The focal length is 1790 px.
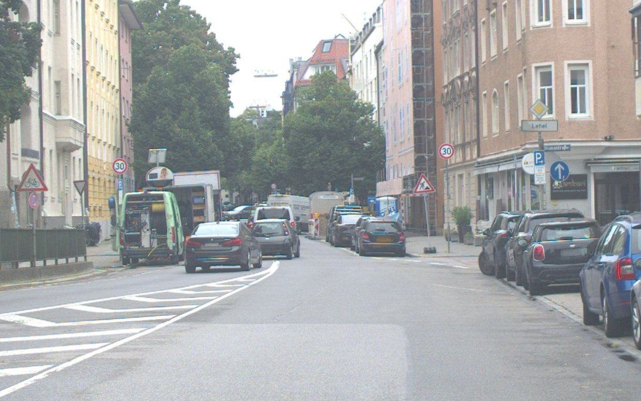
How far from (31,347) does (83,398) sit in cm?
596

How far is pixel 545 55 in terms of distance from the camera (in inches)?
2636

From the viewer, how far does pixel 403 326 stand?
25.1m

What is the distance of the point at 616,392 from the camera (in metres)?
15.6

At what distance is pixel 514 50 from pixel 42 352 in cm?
6210

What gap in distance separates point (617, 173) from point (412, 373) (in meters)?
50.7

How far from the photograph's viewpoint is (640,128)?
66.5m

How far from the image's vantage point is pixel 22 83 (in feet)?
155

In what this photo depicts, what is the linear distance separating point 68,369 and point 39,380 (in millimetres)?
1228

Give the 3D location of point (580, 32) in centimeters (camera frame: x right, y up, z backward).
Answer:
(955, 615, -6607)

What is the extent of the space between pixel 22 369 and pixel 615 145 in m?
50.5

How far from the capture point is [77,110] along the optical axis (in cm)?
7851

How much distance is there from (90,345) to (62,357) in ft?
5.34

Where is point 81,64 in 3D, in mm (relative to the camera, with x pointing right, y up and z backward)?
(-10516, 5934, -78400)

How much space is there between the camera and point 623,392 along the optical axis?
15685mm

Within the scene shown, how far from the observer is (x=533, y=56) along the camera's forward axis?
7275 cm

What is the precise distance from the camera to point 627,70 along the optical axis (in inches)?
2619

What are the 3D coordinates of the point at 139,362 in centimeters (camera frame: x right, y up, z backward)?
(-188, -167, -1849)
